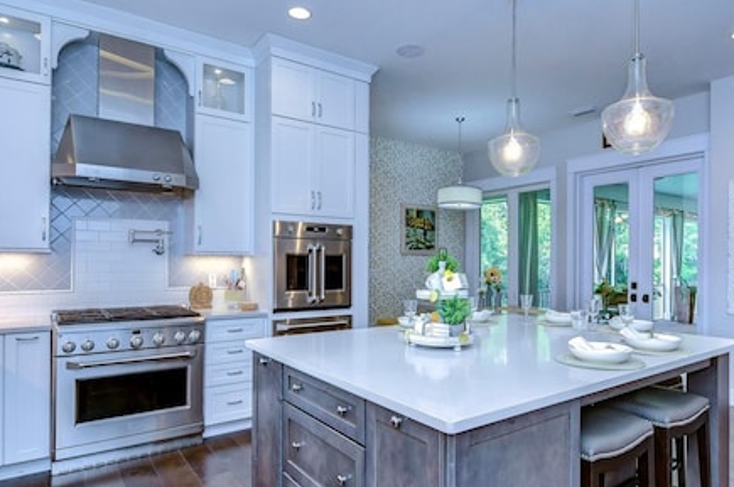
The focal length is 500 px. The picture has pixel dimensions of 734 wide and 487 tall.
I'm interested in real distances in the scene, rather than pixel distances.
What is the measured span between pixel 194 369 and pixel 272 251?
3.22 ft

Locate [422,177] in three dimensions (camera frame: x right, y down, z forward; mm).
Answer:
(796, -921, 6990)

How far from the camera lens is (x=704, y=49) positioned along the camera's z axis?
3.64m

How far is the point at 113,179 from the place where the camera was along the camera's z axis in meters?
3.40

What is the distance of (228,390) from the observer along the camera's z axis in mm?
3775

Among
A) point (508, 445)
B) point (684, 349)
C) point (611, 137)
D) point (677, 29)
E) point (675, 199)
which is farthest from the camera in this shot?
point (675, 199)

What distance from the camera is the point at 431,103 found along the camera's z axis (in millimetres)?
5184

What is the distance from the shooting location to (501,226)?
6.89m

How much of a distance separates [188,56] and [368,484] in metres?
3.43

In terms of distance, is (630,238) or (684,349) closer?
(684,349)

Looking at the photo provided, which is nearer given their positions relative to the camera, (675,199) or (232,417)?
(232,417)

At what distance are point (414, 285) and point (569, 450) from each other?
525 centimetres

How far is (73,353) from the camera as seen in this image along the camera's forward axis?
10.5 ft

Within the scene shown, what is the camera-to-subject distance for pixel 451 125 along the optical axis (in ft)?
19.5

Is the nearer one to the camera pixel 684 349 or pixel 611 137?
pixel 684 349

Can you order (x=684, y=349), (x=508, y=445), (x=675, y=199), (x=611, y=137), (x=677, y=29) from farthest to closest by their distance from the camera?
(x=675, y=199) → (x=677, y=29) → (x=611, y=137) → (x=684, y=349) → (x=508, y=445)

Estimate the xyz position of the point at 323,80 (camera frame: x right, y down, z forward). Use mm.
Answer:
(-340, -1320, 4092)

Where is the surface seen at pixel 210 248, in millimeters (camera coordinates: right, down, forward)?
(-1191, 37, 3988)

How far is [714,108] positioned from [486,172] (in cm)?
307

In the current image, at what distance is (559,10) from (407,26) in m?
1.01

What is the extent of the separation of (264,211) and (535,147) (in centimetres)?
207

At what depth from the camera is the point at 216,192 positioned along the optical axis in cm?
401

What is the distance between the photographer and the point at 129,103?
379 cm
